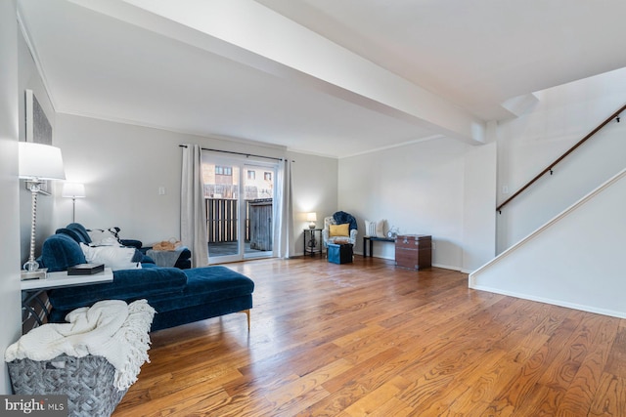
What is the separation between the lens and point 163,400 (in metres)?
1.59

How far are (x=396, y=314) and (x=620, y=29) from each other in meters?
3.10

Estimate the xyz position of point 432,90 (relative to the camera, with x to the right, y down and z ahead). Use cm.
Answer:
(146, -145, 337)

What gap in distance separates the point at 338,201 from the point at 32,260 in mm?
6106

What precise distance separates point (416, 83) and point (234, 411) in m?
3.46

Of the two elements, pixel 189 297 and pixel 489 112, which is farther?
pixel 489 112

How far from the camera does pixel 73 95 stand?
350 centimetres

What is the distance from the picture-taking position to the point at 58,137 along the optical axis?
394 cm

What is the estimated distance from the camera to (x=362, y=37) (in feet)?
7.63

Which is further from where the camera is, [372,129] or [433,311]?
[372,129]

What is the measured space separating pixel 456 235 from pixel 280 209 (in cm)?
359

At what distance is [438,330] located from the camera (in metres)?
2.52

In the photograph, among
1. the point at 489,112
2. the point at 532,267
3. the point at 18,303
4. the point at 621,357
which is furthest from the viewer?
the point at 489,112

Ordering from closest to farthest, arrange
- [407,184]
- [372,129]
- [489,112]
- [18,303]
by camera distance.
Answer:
[18,303] → [489,112] → [372,129] → [407,184]

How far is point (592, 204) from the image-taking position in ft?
10.0

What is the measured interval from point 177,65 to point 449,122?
11.0 feet

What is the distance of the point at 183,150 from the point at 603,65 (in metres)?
5.76

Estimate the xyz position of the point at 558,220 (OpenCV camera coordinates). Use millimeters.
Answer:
(2896, 138, 3246)

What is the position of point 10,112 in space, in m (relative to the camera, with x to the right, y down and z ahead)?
(-1.51, -0.48, 1.38)

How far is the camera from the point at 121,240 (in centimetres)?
414

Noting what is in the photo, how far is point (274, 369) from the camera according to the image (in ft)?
6.29

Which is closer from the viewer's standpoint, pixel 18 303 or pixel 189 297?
pixel 18 303

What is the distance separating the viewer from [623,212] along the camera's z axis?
2.86 meters
